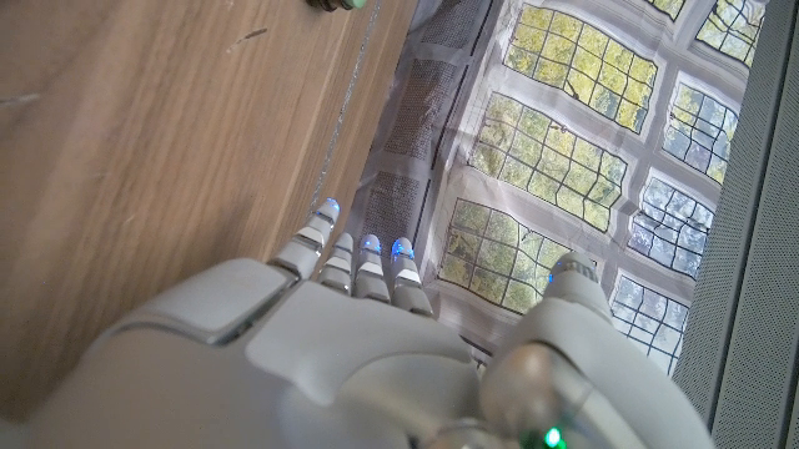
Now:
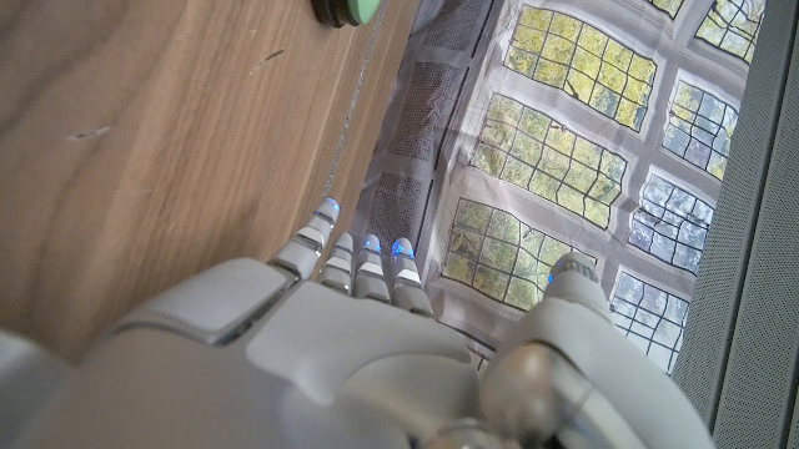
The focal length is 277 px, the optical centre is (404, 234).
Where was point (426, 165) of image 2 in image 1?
[423, 164]
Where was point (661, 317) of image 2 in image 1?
[660, 322]
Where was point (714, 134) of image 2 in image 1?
[714, 137]
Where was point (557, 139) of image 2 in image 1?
[557, 139]
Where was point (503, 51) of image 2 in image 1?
[503, 50]
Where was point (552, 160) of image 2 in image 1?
[551, 161]
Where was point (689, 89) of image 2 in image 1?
[690, 91]
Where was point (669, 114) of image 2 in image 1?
[670, 116]
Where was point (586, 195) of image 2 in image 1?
[585, 197]
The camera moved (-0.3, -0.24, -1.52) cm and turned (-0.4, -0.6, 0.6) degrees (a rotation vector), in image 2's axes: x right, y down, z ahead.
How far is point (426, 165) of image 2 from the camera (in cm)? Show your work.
Match in image 1: (423, 164)
Lens distortion: small
Without the rotation = (423, 164) rotated by (0.4, 0.6, -0.6) degrees = (425, 162)
Shift in y = 162 - 165 = -3 px, too small to triangulate
Depth by eye ≈ 59.1 cm
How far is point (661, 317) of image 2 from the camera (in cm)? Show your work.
Match in image 1: (660, 322)
Lens distortion: small
Without the rotation = (660, 322) rotated by (0.4, 0.6, -0.6) degrees = (666, 318)
Shift in x = 666 - 661 = 5 px, too small to triangulate
Depth by eye ≈ 63.1 cm
